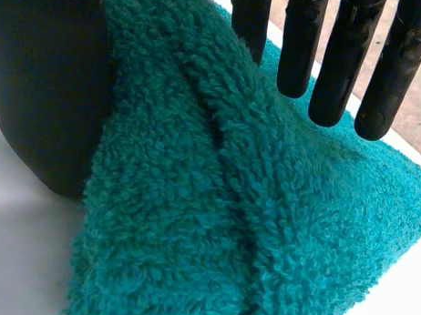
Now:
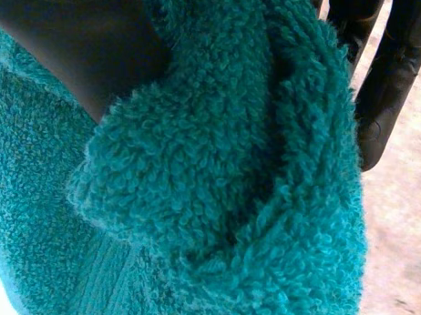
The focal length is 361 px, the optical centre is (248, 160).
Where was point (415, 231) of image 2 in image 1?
out of view
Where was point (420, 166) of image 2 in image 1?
out of view
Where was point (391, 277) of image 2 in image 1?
out of view
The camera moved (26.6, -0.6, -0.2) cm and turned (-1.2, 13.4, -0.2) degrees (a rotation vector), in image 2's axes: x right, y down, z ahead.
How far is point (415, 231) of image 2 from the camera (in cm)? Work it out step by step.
Match in image 1: out of view, so can't triangulate
Depth by eye ≈ 51.2 cm
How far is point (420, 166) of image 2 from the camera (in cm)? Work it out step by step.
Match in image 1: out of view, so can't triangulate
Depth by eye ≈ 51.0 cm
